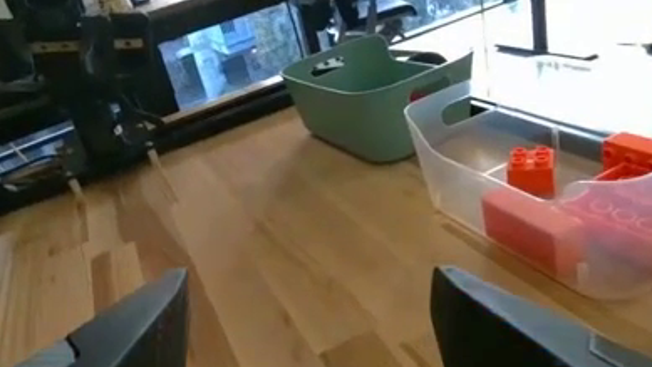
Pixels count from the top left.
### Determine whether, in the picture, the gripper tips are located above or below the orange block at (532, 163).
below

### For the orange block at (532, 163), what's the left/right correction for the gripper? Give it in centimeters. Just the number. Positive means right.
19.0

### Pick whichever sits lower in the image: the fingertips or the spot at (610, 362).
the spot at (610, 362)

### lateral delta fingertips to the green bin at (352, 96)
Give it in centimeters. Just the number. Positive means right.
6.8

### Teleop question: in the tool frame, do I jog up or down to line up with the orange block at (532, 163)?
down

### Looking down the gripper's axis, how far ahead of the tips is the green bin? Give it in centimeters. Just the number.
39.9

